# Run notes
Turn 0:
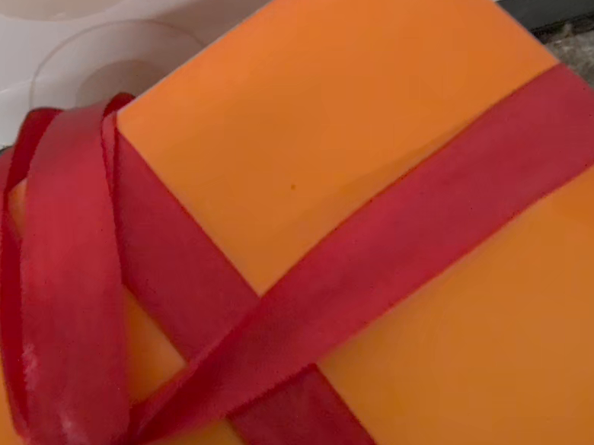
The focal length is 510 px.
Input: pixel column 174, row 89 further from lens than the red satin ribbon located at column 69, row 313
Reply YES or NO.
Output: YES
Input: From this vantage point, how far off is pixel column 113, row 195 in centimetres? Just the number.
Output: 11.2
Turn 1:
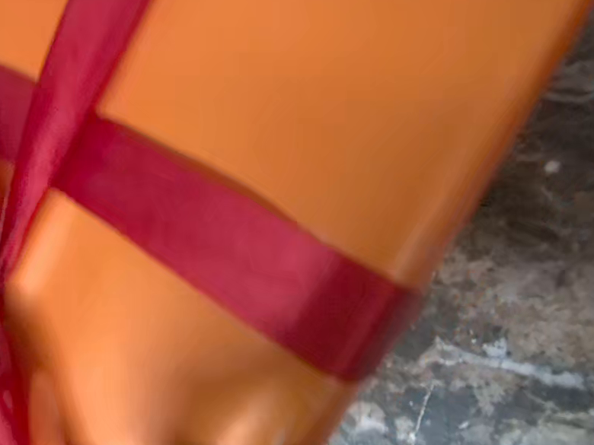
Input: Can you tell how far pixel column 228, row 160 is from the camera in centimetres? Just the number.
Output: 9.9
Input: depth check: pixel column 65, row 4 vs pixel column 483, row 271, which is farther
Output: pixel column 483, row 271
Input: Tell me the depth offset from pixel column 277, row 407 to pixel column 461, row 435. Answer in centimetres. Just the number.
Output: 10.0
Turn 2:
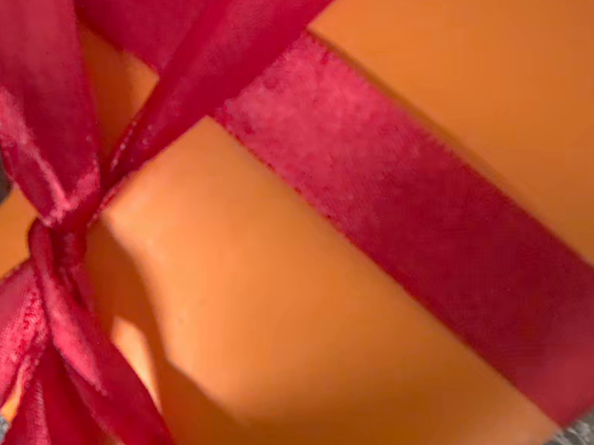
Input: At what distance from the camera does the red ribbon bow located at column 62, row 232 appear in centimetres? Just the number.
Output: 8.3
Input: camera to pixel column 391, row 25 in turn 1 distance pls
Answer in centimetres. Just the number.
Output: 9.2
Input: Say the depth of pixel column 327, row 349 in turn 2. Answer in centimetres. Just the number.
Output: 8.9
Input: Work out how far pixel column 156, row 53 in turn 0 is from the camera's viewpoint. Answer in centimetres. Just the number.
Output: 24.3
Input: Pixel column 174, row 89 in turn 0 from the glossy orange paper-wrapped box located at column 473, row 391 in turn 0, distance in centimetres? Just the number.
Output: 8.8
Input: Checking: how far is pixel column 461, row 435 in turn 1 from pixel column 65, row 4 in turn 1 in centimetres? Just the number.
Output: 18.1
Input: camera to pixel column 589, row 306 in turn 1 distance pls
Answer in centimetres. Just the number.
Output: 18.7
